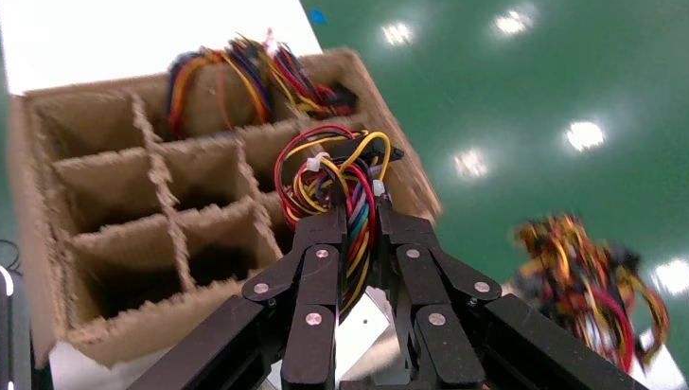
greater camera distance (the surface at (632, 17), the surface at (627, 281))	surface at (632, 17)
dist the surface at (75, 39) to the surface at (563, 20) (m)	2.68
straight-line distance the surface at (454, 162) to the surface at (684, 339) (m)	1.22
